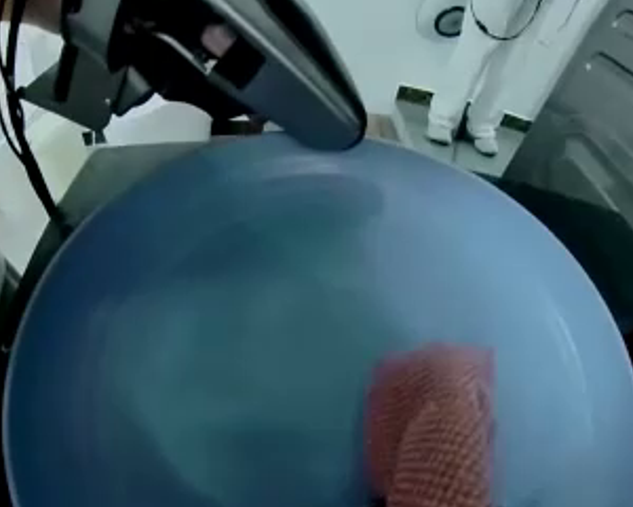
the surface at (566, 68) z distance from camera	49.0 centimeters.
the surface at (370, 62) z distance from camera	162.5 centimeters.
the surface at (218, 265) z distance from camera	16.2 centimeters.
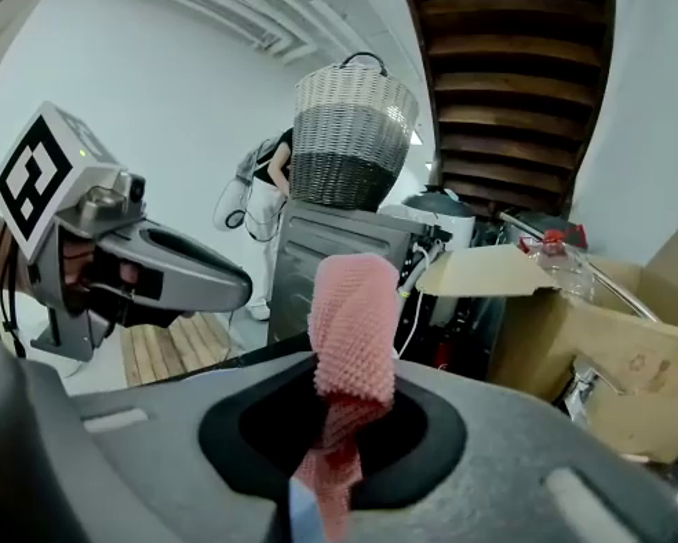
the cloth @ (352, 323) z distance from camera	8.6 centimeters.
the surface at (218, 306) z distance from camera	12.8 centimeters.
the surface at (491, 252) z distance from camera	53.6 centimeters.
